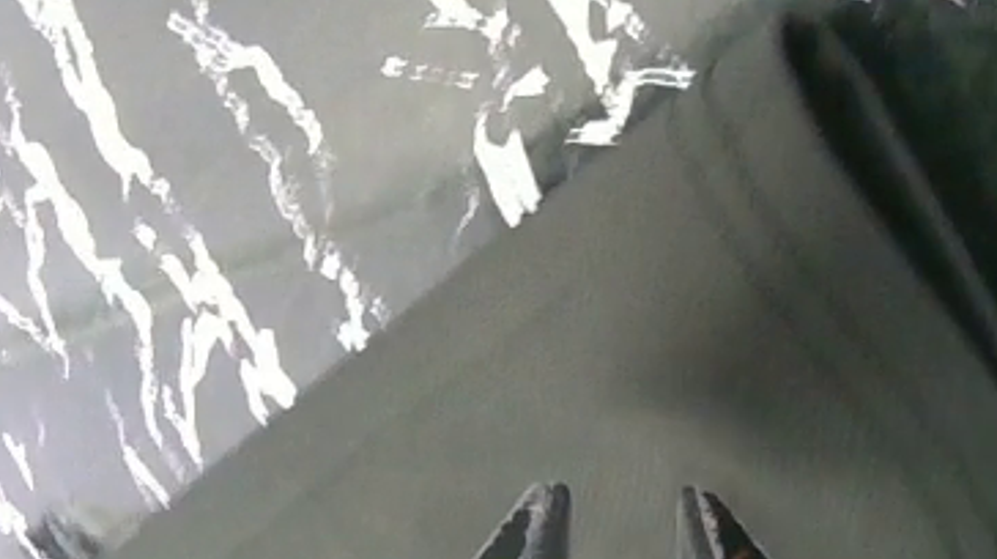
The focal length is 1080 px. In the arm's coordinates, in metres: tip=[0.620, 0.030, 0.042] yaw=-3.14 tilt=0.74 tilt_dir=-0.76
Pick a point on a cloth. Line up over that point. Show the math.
Cloth: at (710, 319)
Going straight down, the gripper lands at: (718, 437)
Error right in the picture ~ -0.002 m
Error up in the picture ~ 0.020 m
Picture right, in the arm's axes = (cos(yaw), sin(yaw)) = (cos(-3.14), sin(-3.14)) = (-1.000, -0.002)
Picture up, in the arm's axes = (-sin(yaw), cos(yaw)) = (0.002, -1.000)
Move = error right * picture right + error up * picture up = -0.002 * (-1.000, -0.002) + 0.020 * (0.002, -1.000) = (0.002, -0.020) m
Goal = tip + move = (0.620, 0.030) + (0.002, -0.020) = (0.622, 0.010) m
Distance to move = sqrt(0.002**2 + (-0.020)**2) = 0.02010 m
Lined up before the move (within 0.02 m)? 0.02010 >= 0.02, so no
